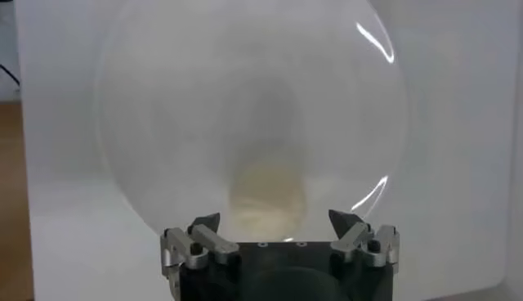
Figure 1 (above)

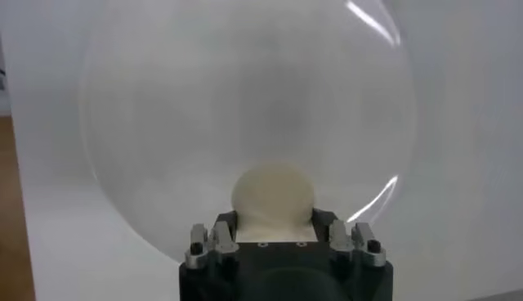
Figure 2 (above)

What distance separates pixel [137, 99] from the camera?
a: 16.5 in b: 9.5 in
b

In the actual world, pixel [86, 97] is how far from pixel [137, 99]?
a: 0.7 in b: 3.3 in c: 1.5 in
c

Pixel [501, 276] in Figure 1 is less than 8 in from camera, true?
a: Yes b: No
b

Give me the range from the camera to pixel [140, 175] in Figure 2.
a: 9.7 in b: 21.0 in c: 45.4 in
a

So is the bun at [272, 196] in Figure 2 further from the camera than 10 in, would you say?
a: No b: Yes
a

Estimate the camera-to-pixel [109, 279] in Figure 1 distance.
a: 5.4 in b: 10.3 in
b

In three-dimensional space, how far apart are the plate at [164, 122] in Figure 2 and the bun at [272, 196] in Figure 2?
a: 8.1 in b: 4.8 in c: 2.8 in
b

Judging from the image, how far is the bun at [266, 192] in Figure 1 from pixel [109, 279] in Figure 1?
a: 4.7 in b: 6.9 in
b

